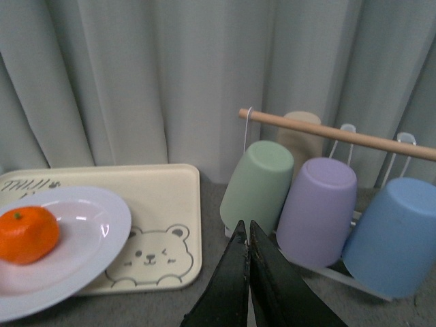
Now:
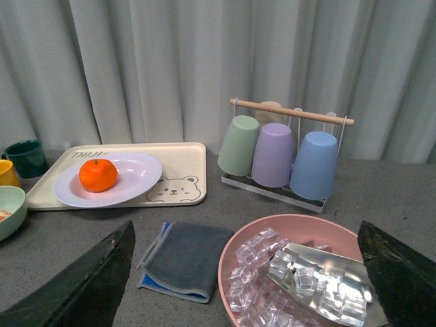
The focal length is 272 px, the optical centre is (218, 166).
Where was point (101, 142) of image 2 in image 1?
[47, 165]
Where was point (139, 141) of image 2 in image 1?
[103, 162]
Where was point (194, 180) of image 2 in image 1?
[183, 233]
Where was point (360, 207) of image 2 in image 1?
out of view
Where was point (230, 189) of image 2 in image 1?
hidden
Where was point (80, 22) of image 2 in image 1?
out of view
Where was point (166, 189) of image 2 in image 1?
[138, 252]
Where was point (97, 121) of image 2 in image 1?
[37, 137]
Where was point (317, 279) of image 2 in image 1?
out of view
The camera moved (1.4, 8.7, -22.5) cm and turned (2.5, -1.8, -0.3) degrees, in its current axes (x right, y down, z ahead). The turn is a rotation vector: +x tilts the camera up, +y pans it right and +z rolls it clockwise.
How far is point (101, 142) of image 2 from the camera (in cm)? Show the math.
Match in image 1: (47, 165)
Lens distortion: small
Corrected for the turn = (47, 165) rotated by (-2.5, 1.8, 0.3) degrees = (59, 176)
Shift in x = 59 − 101 = -42 px
Pixels from centre = 59 − 218 = -159 px
Depth = (focal length × move right − pixels from centre × move ahead) ÷ shift = (272 × 1.4 − (-159) × (-22.5)) ÷ (-42) = (380.8 − 3577.5) ÷ (-42) = -3196.7 ÷ (-42) = 76.1 cm
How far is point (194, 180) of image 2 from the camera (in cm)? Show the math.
Match in image 1: (183, 233)
Lens distortion: small
Corrected for the turn = (183, 233) rotated by (-2.5, 1.8, 0.3) degrees = (191, 245)
Shift in y = 245 − 180 = 65 px
Pixels from centre = 245 − 166 = 79 px
Depth = (focal length × move down − pixels from centre × move ahead) ÷ shift = (272 × 8.7 − 79 × (-22.5)) ÷ 65 = (2366.4 − (-1777.5)) ÷ 65 = 4143.9 ÷ 65 = 63.8 cm
